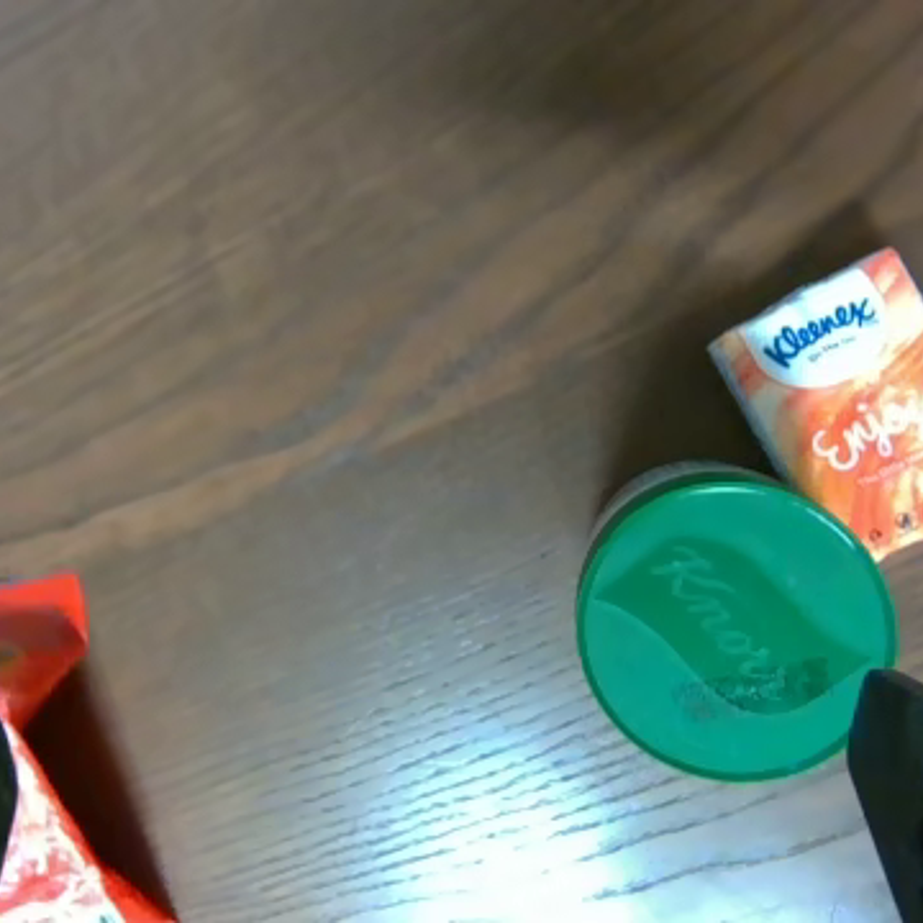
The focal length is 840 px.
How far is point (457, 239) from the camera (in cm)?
27.1
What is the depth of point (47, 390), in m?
0.31
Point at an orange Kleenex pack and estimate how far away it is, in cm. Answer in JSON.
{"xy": [873, 398], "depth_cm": 21.6}
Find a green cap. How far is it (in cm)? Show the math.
Position in the image: (734, 616)
Edge pixels: (649, 753), (803, 499)
Size in pixels = √((803 - 649)² + (753 - 499)²) = 297 px
Physical size ≈ 6.3 cm
Distance = focal length × physical size / size in pixels = 840 × 6.3 / 297 = 17.8 cm
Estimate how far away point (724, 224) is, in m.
0.25
